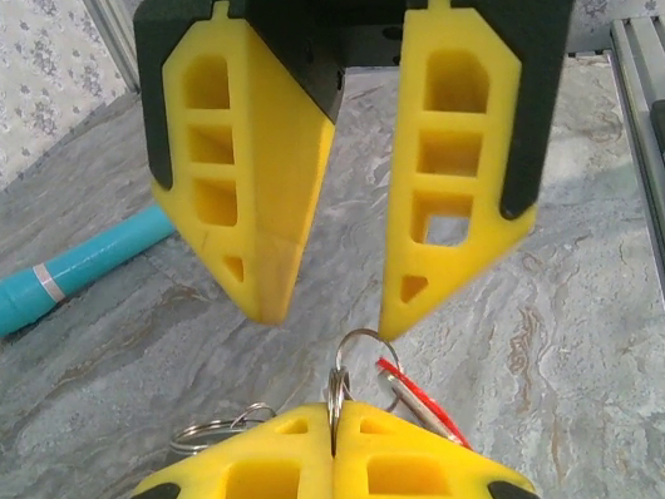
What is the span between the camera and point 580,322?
313mm

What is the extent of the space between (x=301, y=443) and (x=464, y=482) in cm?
2.4

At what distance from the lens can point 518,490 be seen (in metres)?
0.062

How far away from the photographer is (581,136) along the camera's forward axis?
1.480 ft

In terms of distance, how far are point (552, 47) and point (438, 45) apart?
1.7 centimetres

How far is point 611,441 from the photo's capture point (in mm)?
258

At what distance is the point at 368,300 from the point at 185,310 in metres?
0.150

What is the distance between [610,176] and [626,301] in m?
0.134

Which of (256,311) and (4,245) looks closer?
(256,311)

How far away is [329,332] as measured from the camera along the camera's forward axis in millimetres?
350

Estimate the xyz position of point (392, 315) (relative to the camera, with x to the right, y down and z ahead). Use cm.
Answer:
(1.1, 1.3, 9.6)

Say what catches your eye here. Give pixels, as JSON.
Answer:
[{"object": "keyring", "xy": [358, 349]}]

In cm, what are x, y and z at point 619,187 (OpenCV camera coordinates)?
(22.8, -5.0, 39.3)

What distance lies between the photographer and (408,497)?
6.2 centimetres

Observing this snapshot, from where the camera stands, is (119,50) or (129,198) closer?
(129,198)

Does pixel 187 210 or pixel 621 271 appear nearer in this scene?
pixel 187 210

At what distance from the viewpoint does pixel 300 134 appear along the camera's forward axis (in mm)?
120

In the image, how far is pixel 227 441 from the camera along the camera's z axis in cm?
7.5
